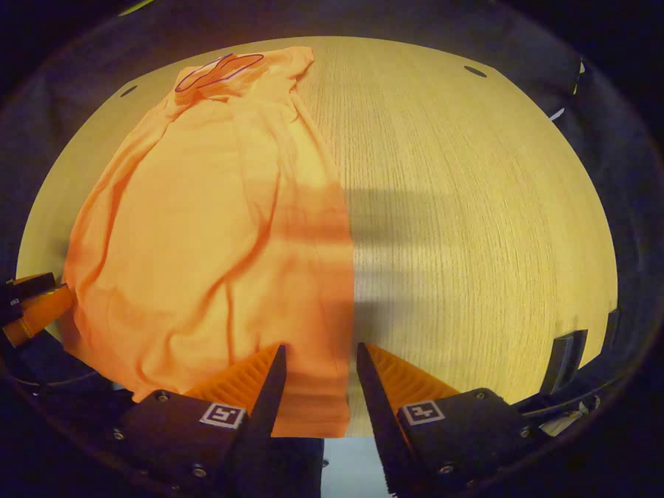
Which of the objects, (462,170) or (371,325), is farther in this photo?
(462,170)

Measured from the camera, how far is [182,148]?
181 mm

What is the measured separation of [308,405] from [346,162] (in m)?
0.205

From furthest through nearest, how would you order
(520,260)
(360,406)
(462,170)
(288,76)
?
1. (288,76)
2. (462,170)
3. (520,260)
4. (360,406)

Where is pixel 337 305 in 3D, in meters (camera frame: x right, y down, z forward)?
(0.004, 0.040, 0.145)

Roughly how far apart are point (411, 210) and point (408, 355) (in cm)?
11.5

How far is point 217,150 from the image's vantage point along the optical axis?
179mm

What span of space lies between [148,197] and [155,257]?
68mm

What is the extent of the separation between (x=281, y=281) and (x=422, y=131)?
0.662 feet

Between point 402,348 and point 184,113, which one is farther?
point 184,113

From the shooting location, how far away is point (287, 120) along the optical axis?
190 millimetres

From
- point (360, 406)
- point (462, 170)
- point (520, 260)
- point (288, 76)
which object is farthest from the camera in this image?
point (288, 76)

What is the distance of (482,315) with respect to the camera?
142 millimetres

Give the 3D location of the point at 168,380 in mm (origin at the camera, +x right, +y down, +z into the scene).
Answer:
(-119, 111, 118)

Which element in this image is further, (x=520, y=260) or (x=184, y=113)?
(x=184, y=113)

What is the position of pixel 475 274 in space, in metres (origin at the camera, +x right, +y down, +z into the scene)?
(0.106, 0.021, 0.151)

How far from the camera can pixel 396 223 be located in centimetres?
16.3

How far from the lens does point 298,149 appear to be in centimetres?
17.9

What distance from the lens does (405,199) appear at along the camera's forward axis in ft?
0.555

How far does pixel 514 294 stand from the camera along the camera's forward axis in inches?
5.73

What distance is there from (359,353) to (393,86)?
0.322 meters

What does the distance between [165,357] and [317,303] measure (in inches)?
4.92

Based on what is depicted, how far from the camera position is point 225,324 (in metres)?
0.137
